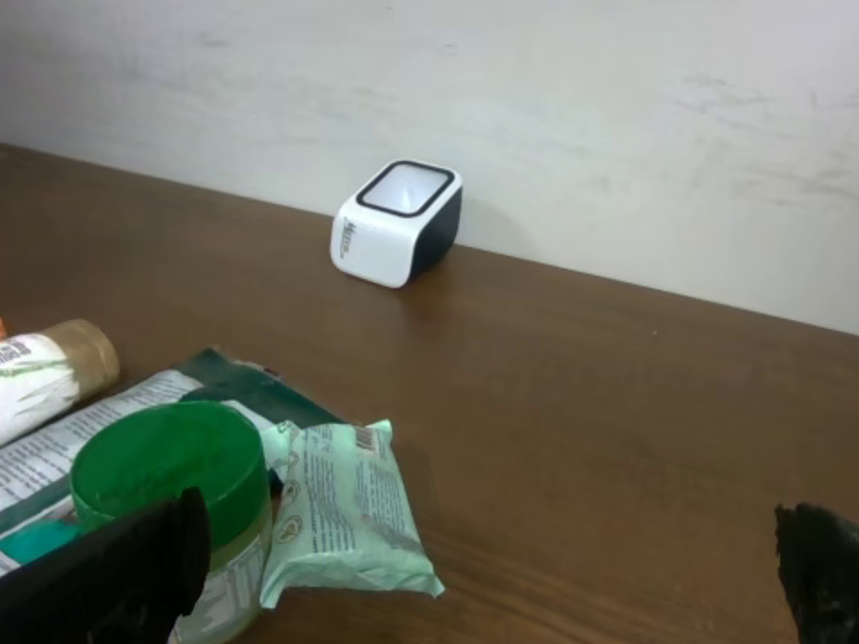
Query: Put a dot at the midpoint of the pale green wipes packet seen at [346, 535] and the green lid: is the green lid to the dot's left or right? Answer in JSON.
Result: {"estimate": "left"}
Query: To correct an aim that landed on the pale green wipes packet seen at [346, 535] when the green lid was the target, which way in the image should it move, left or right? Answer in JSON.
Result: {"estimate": "left"}
